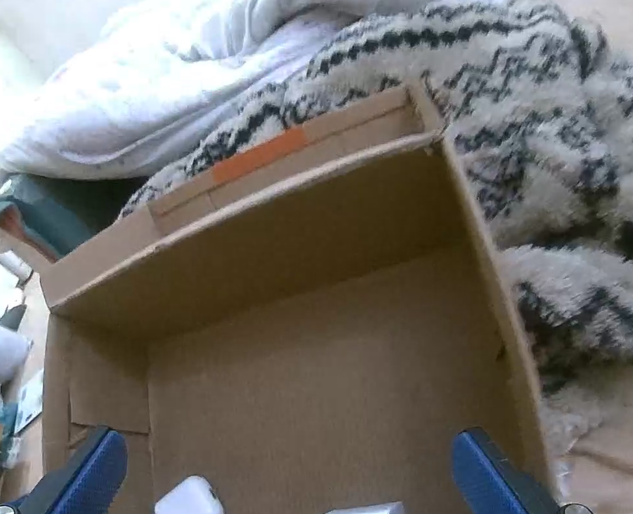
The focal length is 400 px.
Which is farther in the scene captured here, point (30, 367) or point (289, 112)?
point (30, 367)

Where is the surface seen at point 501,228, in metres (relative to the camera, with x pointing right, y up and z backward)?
(0.116, 0.021, -0.234)

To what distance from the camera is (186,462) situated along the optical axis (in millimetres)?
263

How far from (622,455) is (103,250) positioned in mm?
414

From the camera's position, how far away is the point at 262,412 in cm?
25.7

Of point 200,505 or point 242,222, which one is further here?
point 200,505

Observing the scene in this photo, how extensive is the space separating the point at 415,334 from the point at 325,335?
6.0 cm

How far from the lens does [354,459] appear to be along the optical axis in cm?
21.7

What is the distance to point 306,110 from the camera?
375 mm

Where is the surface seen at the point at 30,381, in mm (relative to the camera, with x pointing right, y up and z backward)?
(-1269, -506, -1387)

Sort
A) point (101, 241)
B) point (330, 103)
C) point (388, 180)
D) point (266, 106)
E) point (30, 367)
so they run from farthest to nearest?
point (30, 367)
point (266, 106)
point (330, 103)
point (101, 241)
point (388, 180)

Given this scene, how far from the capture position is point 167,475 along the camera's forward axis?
0.263 metres

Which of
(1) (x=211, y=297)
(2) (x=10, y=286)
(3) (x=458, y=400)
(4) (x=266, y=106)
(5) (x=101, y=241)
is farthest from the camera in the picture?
(2) (x=10, y=286)

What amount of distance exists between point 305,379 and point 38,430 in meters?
1.489

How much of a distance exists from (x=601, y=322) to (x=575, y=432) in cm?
6.2

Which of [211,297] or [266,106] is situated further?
[266,106]

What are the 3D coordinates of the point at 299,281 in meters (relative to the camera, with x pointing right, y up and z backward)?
(-0.011, -0.016, -0.267)

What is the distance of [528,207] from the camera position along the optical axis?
218 mm

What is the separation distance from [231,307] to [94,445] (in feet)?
0.663

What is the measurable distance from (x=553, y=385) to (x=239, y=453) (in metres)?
0.207

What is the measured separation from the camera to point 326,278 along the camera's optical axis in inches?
10.51

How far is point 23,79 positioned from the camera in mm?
2613

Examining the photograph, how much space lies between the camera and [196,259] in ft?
0.735
